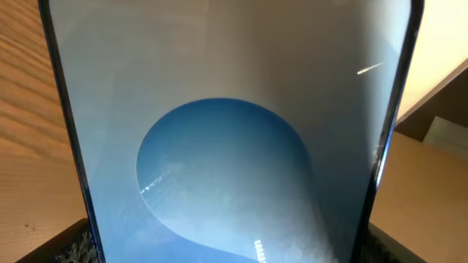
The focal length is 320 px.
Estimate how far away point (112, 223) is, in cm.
8.4
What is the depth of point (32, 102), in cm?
28.4
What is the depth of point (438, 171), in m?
0.834
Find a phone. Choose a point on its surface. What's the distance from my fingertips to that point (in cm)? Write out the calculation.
Where the fingertips would meet: pixel (225, 238), depth: about 9.5 cm
Phone: pixel (232, 56), depth: about 6.6 cm
Ahead = object depth - fingertip depth = 6.6 - 9.5 = -2.9 cm
Right of the fingertips: about 0.2 cm
Down from the fingertips: about -4.8 cm
Distance = sqrt(ahead^2 + right^2 + down^2) = sqrt((-2.9)^2 + 0.2^2 + (-4.8)^2) = 5.6 cm
